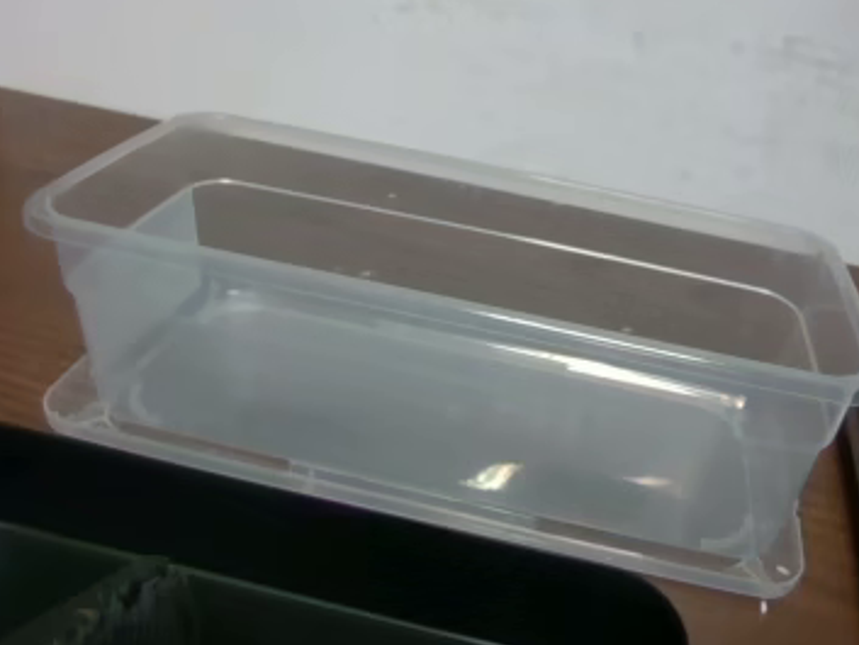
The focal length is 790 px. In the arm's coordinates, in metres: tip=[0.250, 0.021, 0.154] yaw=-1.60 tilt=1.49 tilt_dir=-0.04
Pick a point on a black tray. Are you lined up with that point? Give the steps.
Black tray: at (405, 634)
Where the gripper would land, going straight down: below the image
Error right in the image ≈ -0.014 m
Error up in the image ≈ 0.113 m
Image right, in the arm's axes = (cos(yaw), sin(yaw)) = (cos(-1.60), sin(-1.60)) = (-0.029, -1.000)
Image up, in the arm's axes = (-sin(yaw), cos(yaw)) = (1.000, -0.029)
Move = error right × image right + error up × image up = -0.014 × (-0.029, -1.000) + 0.113 × (1.000, -0.029) = (0.113, 0.011) m
Target = tip + move = (0.250, 0.021) + (0.113, 0.011) = (0.363, 0.032) m
Length of the move = √(0.113² + 0.011²) = 0.114 m
Lined up (within 0.02 m)? 0.114 ≥ 0.02, so no
